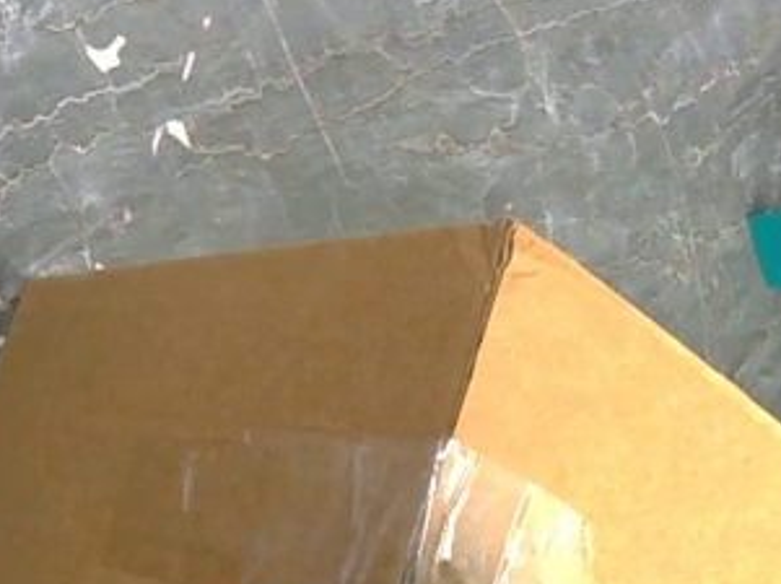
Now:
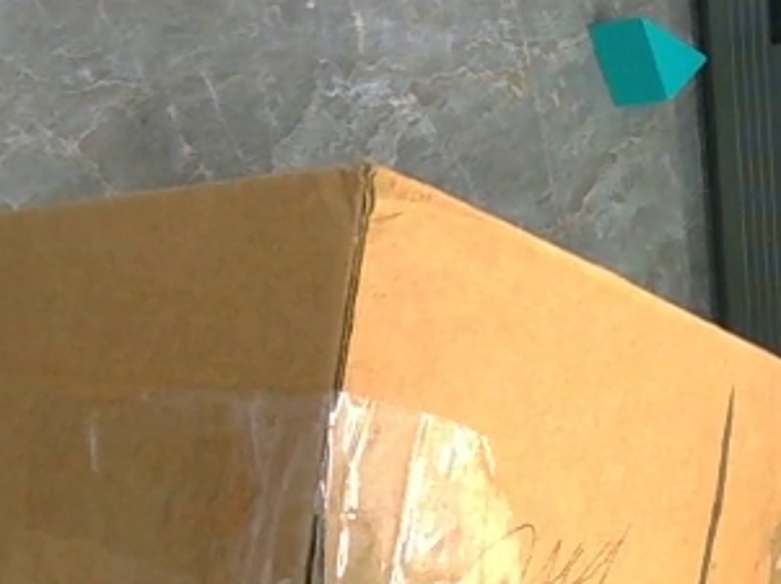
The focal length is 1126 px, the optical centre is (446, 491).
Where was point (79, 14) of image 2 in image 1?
[317, 222]
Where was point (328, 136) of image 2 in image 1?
hidden
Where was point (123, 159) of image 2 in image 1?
hidden
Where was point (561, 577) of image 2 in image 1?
out of view
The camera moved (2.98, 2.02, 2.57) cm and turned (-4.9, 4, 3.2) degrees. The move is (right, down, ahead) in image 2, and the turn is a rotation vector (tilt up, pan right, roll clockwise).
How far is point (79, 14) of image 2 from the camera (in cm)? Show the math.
Same point in image 1: (317, 222)
Lens distortion: small
Without the rotation = (317, 222) rotated by (4.9, -4, -3.2) degrees = (214, 124)
Disparity in x = 214 - 79 = 135 px
Pixels from centre = 214 - 446 = -232 px
Depth = (focal length · move right - pixels from centre · move ahead) / disparity = (1126 · 2.98 - (-232) · 2.57) / 135 = (3355.48 - (-596.24)) / 135 = 3951.72 / 135 = 29.3 cm
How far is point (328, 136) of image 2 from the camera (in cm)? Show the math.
Same point in image 1: hidden, so can't triangulate
Depth by eye ≈ 34.8 cm
